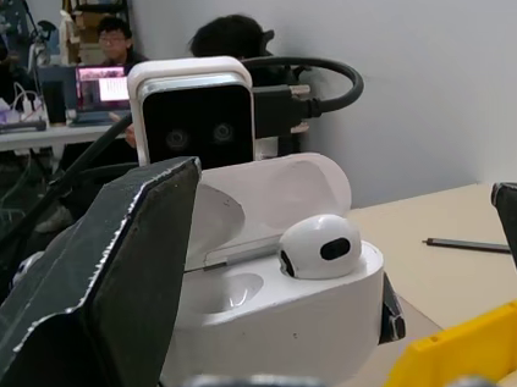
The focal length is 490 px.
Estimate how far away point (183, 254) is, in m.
0.086
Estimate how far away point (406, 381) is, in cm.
32.5
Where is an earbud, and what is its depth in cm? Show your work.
Pixel: (318, 247)
Opposite edges: (279, 247), (361, 247)
Size in pixels = 361 - 279 = 82 px
Real size ≈ 2.3 cm
Distance = focal length × real size / size in pixels = 490 × 2.3 / 82 = 13.7 cm
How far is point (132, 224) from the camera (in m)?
0.066
